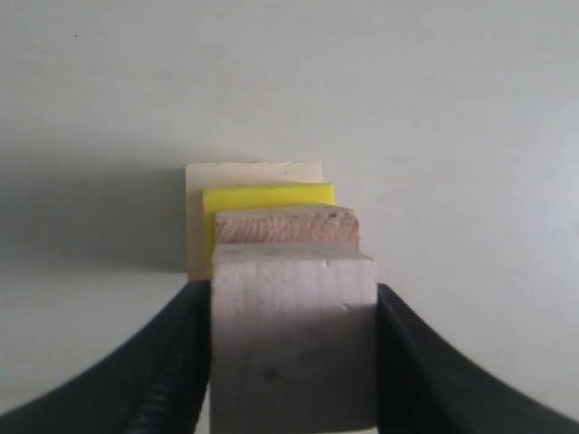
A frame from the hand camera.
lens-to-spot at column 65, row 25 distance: 309mm
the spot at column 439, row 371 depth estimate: 75mm
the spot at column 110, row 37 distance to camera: 314mm
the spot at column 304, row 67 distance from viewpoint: 337mm
